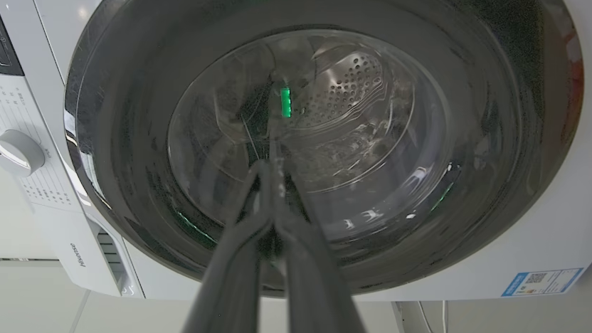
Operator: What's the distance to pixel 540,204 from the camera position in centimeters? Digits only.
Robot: 48.1
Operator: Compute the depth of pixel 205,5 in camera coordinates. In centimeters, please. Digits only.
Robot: 26.0
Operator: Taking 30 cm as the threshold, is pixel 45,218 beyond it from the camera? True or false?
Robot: True
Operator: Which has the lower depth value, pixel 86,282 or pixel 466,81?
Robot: pixel 466,81
